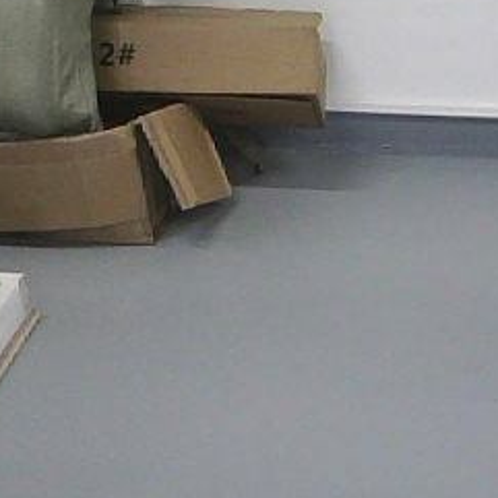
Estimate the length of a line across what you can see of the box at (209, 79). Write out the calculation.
Physical size ~ 25.7 cm
Edges: (209, 9), (209, 122)
Apparent size = 122 - 9 = 113 px
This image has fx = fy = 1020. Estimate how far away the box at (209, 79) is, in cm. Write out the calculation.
Depth = focal length * physical size / apparent size = 1020 * 25.7 / 113 = 232.0 cm
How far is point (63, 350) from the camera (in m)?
1.820
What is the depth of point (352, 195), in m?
2.413
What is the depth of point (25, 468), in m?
1.539
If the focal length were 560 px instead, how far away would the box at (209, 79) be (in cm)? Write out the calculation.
Depth = focal length * physical size / apparent size = 560 * 25.7 / 113 = 127.4 cm
